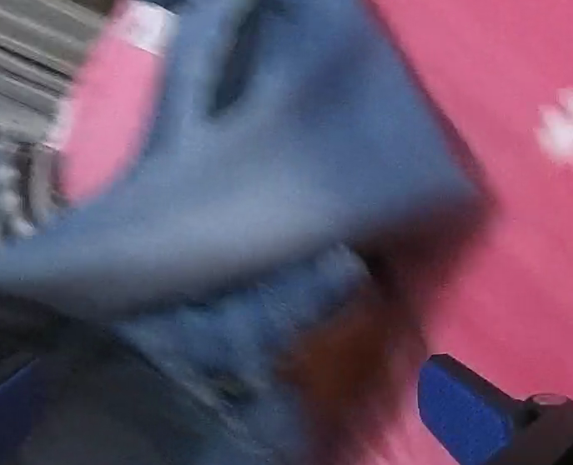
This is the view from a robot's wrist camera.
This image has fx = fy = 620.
- Tell me how far into the scene the spot at pixel <47, 61> sits, measured from the camera. In centimetres, please. A rough figure will do. Write numbers in words.
- one hundred sixty-eight centimetres
- I need to know which of the spot at pixel <12, 32> and the spot at pixel <481, 117> is farther from the camera.
- the spot at pixel <12, 32>
- The spot at pixel <481, 117> to the spot at pixel <12, 32>, how far? In centimetres, please. A rough figure will do. Write numbers in words.
- one hundred sixty-eight centimetres
- what depth is the spot at pixel <55, 57> at
In centimetres, please. A rough figure will do. Write numbers in words.
- one hundred sixty-eight centimetres
- Say whether the spot at pixel <13, 225> is located less than 200 centimetres from the camera that shot this. Return a boolean.
- true
- Where along the depth axis is the spot at pixel <22, 98>, counting from the camera? In centimetres, please. A rough figure will do. Write numbers in words.
- one hundred seventy-one centimetres
- For this image, determine the depth of the spot at pixel <526, 74>. In centimetres, please. A rough figure will do. Write numbers in words.
- twenty-five centimetres
